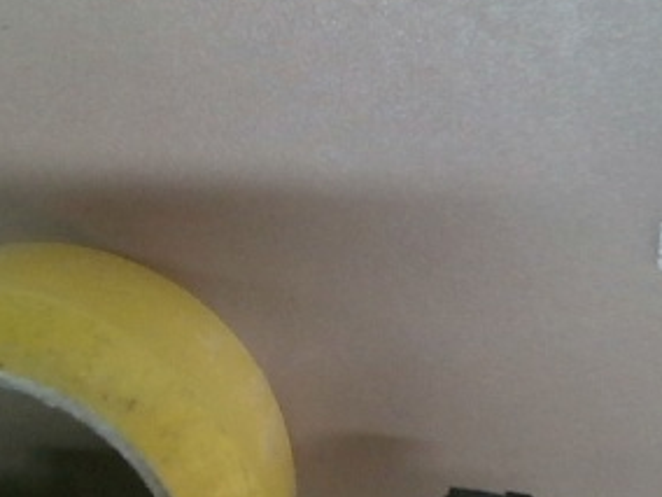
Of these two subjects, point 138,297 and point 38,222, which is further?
point 38,222

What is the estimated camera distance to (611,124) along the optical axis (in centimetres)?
19.4

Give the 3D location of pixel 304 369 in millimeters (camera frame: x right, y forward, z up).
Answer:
(-6, 202, -27)

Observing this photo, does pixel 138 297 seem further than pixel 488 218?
No

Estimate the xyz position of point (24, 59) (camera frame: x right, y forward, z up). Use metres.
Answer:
(-0.066, 0.190, 0.041)

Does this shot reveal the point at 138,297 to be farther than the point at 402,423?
No

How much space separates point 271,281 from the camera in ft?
0.652

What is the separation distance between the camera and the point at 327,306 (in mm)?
200

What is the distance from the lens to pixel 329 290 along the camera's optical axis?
7.85 inches

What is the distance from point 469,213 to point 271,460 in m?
0.067

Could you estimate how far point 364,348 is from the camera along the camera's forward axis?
201 millimetres

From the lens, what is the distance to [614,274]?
19.9 cm

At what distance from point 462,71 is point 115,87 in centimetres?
7.4

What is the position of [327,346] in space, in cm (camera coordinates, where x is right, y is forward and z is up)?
(-0.1, 20.1, -2.2)

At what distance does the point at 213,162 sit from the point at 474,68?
0.194ft

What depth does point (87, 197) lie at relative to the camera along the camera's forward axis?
0.195 m

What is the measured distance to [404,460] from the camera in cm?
20.6

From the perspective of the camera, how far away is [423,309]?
0.657 ft

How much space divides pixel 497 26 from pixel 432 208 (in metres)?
0.041

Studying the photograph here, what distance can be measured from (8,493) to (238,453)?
0.261 feet
